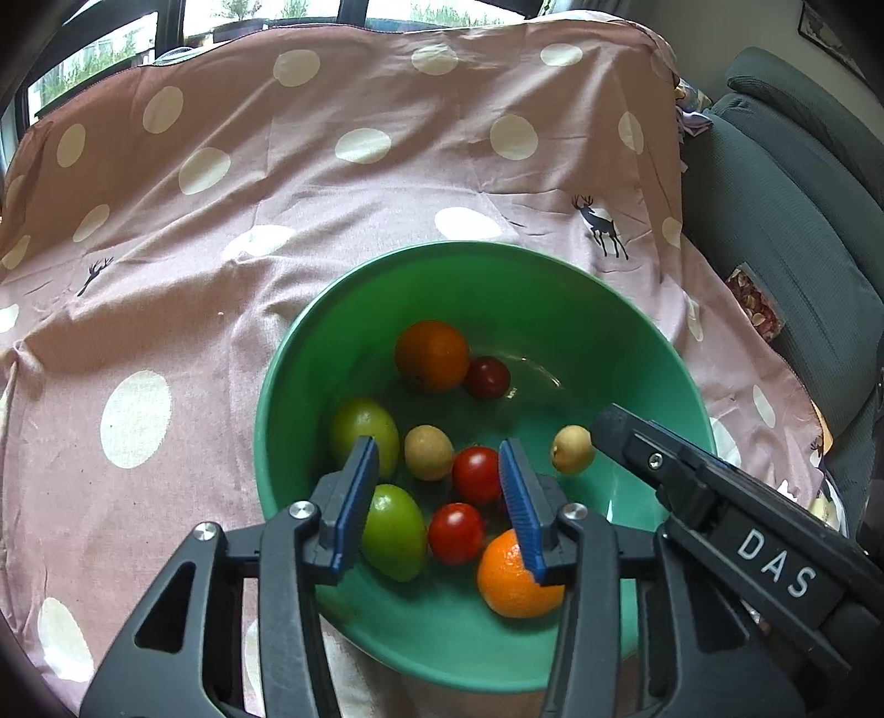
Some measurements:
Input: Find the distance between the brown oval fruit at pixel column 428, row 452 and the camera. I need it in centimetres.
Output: 16 cm.
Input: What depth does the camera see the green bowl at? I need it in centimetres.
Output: 18 cm.
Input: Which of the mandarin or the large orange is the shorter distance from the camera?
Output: The mandarin.
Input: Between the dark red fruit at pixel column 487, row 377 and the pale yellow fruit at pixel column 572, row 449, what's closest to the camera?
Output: The pale yellow fruit.
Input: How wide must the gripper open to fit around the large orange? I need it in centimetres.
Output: 4 cm.
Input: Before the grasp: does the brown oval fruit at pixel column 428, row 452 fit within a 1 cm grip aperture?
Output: No.
